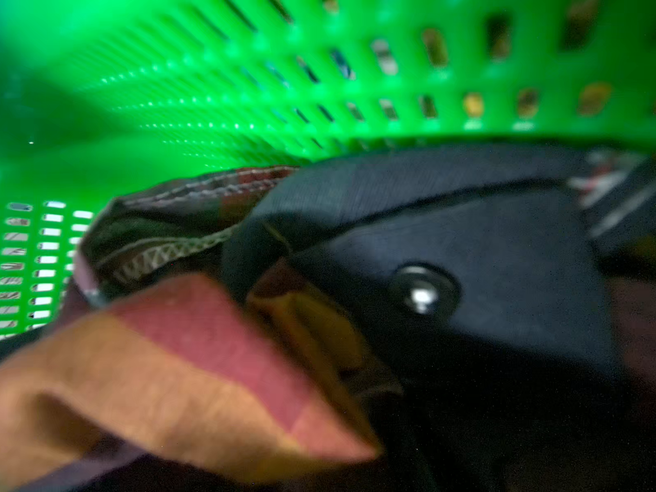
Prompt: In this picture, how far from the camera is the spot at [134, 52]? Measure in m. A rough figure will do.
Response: 0.06 m

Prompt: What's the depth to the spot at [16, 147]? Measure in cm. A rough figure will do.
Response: 13 cm

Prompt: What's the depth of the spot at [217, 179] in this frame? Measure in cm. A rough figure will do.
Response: 8 cm

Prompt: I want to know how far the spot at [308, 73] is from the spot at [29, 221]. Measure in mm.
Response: 175 mm

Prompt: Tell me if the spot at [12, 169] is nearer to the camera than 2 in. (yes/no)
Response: no

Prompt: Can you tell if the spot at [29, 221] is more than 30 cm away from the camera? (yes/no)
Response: no

